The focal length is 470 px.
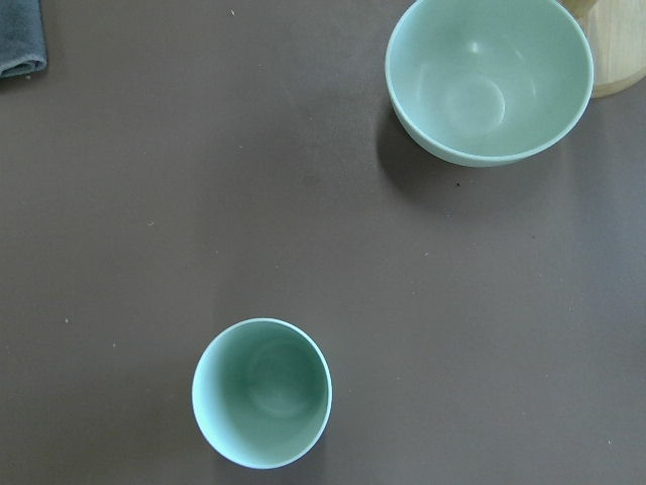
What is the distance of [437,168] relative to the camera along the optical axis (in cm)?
35.4

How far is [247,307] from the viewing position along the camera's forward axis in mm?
342

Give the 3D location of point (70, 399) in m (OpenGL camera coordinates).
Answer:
(-0.184, -0.115, -0.337)

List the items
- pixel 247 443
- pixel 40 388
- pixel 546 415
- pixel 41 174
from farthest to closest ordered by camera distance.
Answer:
pixel 41 174, pixel 40 388, pixel 546 415, pixel 247 443

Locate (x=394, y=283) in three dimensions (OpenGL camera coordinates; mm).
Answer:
(51, -31, -339)

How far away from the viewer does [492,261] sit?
1.108 feet

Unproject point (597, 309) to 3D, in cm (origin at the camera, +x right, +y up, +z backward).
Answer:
(19.1, -4.8, -32.6)

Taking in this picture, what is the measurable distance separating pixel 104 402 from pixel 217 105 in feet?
0.79

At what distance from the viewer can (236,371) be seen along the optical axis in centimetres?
31.3

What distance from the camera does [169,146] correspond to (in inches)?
14.61

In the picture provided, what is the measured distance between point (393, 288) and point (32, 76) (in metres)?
0.35

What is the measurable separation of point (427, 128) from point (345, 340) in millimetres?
165

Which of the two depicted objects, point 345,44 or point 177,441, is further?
point 345,44

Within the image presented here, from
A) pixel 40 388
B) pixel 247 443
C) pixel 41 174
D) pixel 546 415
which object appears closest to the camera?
pixel 247 443

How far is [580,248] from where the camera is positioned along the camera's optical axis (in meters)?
0.34

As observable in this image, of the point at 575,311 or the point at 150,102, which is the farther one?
the point at 150,102

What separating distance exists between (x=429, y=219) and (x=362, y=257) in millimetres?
57

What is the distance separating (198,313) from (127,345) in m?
0.06

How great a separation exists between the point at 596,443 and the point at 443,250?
162 mm

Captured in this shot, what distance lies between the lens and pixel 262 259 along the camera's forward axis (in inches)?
13.73

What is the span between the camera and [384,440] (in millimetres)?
318

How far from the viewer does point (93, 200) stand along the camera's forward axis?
0.37 m
